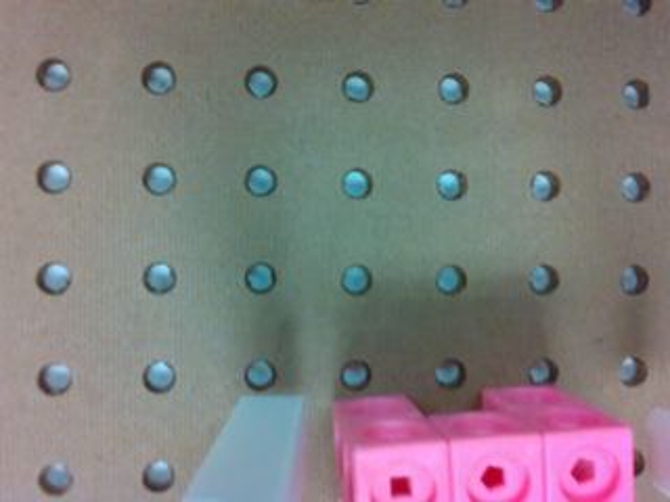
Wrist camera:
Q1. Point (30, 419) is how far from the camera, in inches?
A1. I'd say 6.3 inches.

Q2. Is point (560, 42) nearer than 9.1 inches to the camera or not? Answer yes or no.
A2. yes

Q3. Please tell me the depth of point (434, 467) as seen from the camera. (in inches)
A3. Point (434, 467) sits about 5.2 inches away.

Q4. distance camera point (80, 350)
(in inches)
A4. Approximately 6.4 inches.

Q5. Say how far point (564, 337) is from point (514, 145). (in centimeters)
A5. 5.4 centimeters

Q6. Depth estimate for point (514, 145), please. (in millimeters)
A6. About 172 millimeters from the camera.

